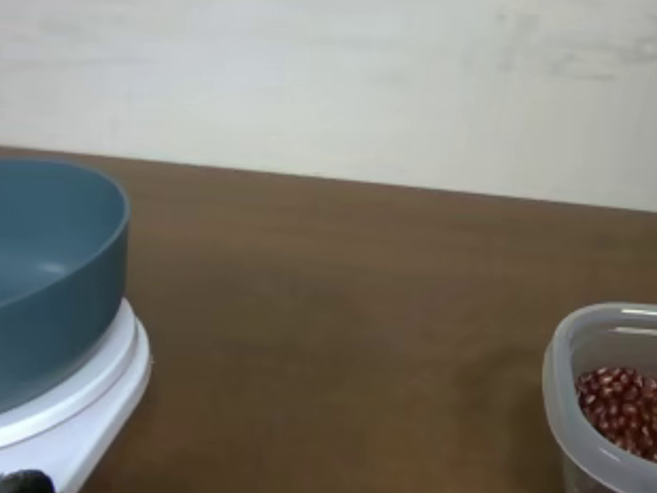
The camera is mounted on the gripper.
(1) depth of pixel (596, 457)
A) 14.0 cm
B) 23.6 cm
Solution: B
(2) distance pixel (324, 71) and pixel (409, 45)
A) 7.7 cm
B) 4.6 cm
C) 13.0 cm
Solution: A
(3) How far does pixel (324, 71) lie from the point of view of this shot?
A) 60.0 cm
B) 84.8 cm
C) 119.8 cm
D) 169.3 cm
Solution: A
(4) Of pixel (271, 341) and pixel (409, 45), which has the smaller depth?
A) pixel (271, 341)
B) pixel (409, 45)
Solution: A
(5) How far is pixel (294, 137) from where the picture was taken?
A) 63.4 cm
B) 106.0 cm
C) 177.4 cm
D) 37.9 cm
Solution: A
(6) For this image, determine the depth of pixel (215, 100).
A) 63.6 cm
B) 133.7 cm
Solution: A
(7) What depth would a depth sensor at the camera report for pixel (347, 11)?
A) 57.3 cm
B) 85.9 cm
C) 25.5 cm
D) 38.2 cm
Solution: A
